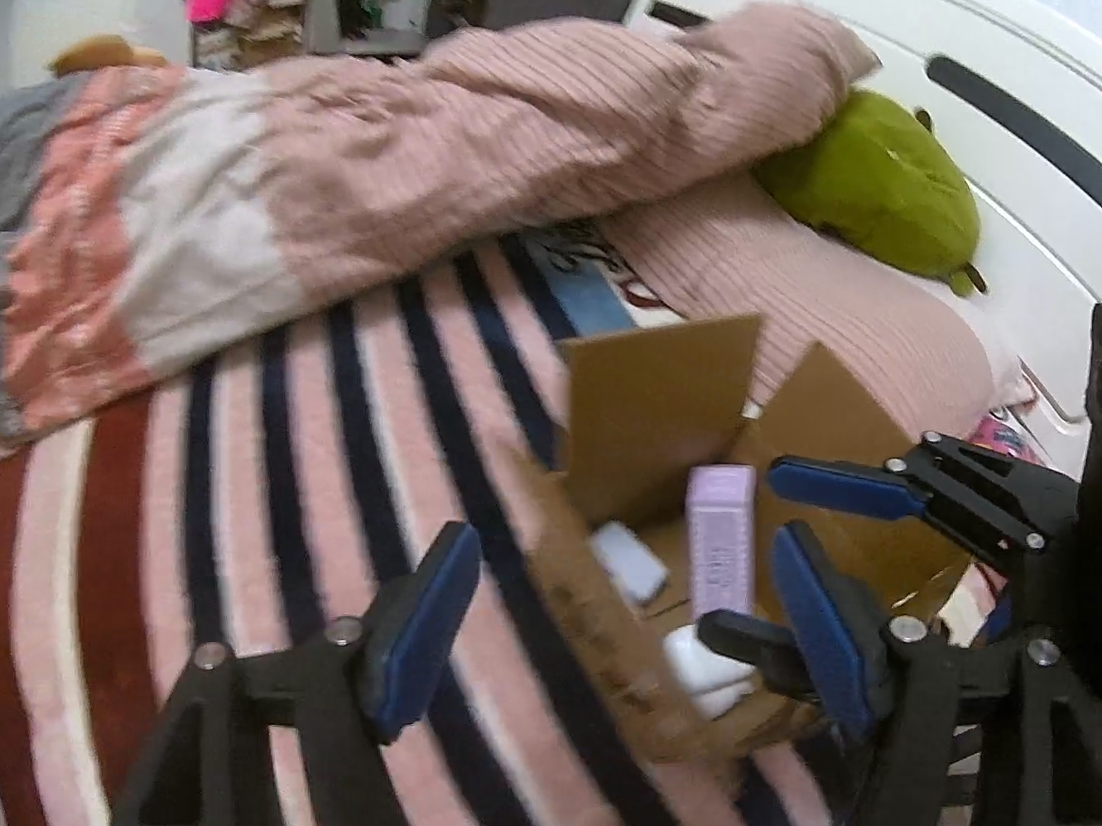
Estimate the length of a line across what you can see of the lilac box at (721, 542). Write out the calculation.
True span ≈ 4.1 cm
Edges: (687, 542), (754, 542)
Span in the image = 754 - 687 = 67 px
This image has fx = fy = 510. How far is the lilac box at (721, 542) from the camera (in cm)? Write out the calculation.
Distance = focal length × true span / span in the image = 510 × 4.1 / 67 = 31.2 cm
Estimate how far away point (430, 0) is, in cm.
162.6
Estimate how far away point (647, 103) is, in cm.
40.3
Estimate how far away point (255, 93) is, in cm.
35.7
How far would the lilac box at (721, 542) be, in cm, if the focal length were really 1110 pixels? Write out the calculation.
Distance = focal length × true span / span in the image = 1110 × 4.1 / 67 = 67.9 cm
